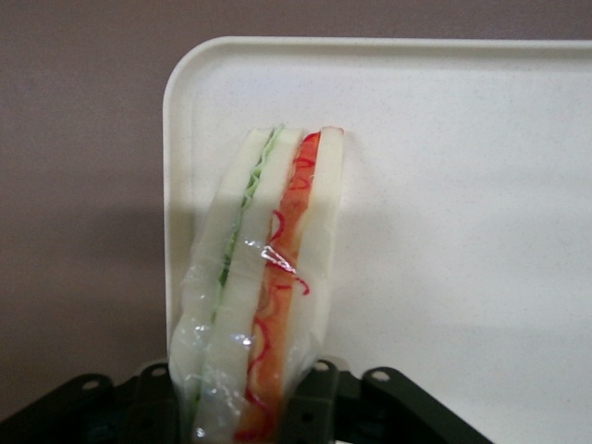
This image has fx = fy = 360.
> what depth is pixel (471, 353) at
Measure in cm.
19.2 cm.
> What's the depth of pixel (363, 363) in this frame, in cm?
Its depth is about 19.9 cm.
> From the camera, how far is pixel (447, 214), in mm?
184 mm, roughly.
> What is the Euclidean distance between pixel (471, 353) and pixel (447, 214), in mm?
approx 77 mm
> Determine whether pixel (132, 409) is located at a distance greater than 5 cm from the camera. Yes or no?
yes
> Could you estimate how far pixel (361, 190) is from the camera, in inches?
It's roughly 7.4 in from the lens.
